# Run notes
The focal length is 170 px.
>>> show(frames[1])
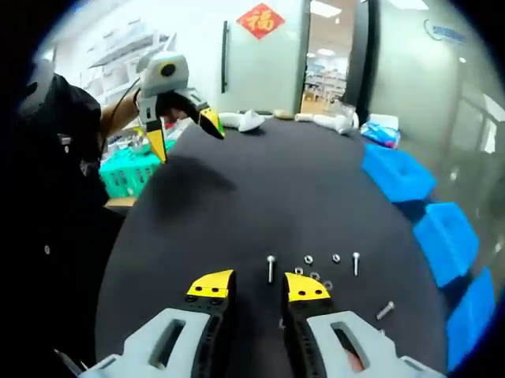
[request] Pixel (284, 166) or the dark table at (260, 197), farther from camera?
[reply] pixel (284, 166)
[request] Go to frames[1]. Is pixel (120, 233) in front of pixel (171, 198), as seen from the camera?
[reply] Yes
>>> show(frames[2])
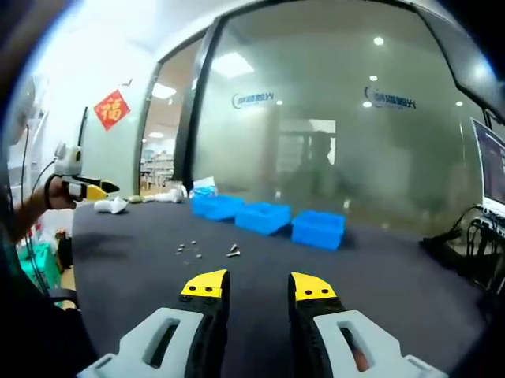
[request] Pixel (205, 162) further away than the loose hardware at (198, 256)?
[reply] Yes
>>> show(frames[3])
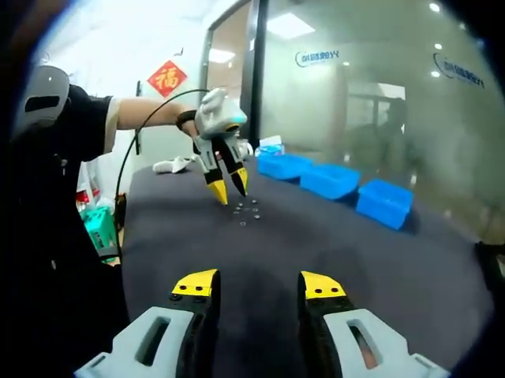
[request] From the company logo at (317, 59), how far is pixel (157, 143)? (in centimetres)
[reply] 164.6
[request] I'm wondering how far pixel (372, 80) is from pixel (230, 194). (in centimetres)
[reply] 63.1
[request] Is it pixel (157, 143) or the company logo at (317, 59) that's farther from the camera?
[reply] pixel (157, 143)
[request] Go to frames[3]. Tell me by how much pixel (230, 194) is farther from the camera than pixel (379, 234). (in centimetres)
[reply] 13.8
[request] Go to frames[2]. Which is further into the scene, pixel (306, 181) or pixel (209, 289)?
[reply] pixel (306, 181)
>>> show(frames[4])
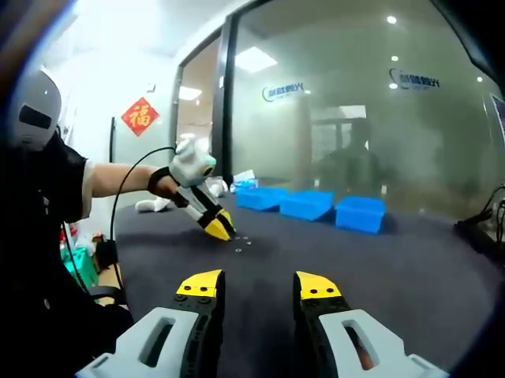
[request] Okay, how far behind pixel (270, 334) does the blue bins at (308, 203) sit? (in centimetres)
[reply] 30.7
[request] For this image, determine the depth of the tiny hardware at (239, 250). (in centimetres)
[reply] 27.7
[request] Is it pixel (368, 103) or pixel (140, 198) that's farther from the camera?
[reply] pixel (140, 198)
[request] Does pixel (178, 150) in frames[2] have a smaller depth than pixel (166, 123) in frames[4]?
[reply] Yes
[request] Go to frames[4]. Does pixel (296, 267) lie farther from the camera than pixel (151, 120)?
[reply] No
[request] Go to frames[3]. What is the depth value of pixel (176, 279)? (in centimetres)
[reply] 15.0
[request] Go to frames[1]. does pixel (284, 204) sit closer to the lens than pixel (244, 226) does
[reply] No
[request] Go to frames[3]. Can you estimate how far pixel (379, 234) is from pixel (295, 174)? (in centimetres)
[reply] 32.5
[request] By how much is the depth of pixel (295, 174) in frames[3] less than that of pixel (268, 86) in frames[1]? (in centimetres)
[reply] 84.6
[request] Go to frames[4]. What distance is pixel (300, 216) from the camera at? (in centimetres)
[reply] 44.1
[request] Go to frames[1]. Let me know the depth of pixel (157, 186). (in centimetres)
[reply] 22.3
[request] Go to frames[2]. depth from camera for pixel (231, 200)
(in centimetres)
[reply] 63.6
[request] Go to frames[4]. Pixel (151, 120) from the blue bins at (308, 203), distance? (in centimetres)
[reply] 182.1
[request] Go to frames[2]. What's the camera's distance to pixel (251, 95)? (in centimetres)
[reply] 73.7
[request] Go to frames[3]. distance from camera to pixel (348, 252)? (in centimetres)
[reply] 20.3
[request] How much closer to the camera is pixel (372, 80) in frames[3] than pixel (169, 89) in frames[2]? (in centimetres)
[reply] 84.5
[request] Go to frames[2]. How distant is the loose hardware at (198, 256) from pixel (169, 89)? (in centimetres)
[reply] 171.5
